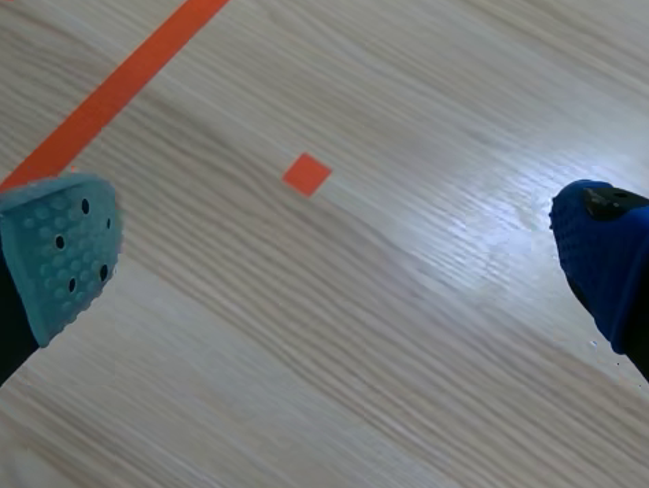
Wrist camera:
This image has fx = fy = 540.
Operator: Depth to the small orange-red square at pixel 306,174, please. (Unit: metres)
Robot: approx. 0.298 metres
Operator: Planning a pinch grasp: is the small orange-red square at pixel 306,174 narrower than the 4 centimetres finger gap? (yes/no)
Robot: yes
